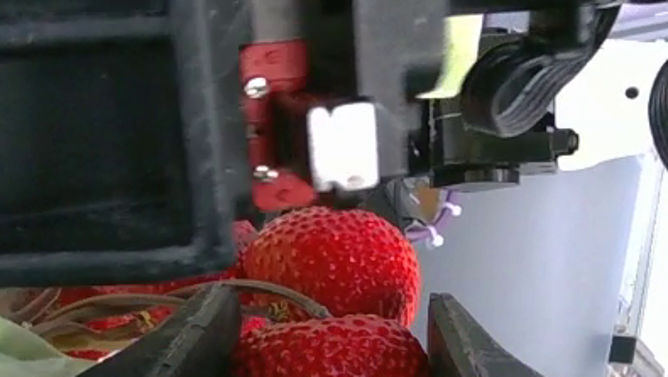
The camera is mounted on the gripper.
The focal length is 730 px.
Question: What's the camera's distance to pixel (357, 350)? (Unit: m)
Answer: 0.119 metres

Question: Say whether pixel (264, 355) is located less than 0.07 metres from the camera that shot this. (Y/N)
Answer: N

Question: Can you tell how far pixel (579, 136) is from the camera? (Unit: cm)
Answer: 36.6 centimetres

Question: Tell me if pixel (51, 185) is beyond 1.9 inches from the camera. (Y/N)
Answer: Y

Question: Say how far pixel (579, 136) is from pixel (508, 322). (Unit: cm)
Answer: 29.6 centimetres

